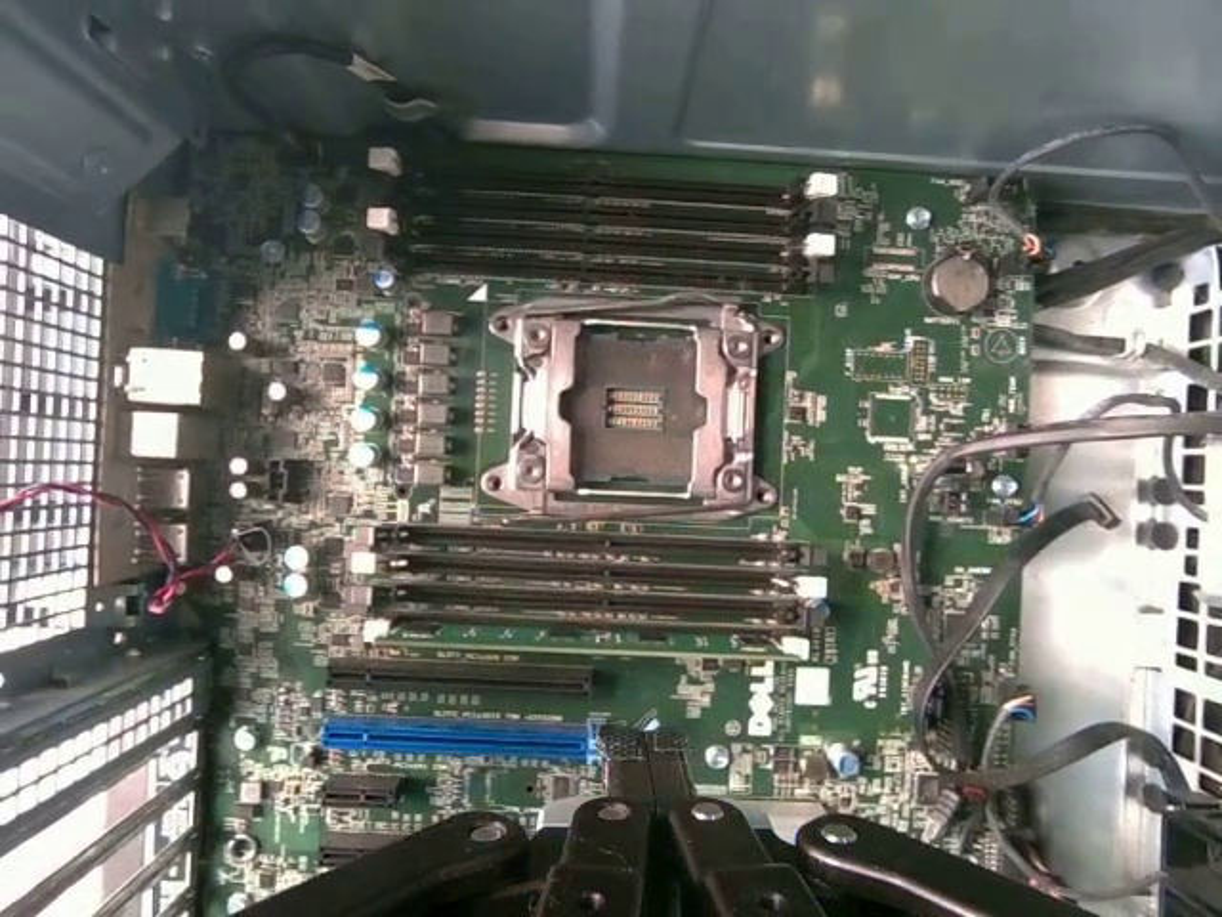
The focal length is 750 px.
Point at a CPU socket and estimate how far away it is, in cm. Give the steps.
Pixel: (627, 409)
Opposite edges: (513, 404), (752, 407)
Size in pixels = sqrt((752 - 513)**2 + (407 - 404)**2) = 239 px
Actual size ~ 8.3 cm
Depth = focal length * actual size / size in pixels = 750 * 8.3 / 239 = 26.0 cm
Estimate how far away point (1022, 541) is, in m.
0.265
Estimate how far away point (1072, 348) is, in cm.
28.8
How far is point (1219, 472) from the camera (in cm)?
26.5
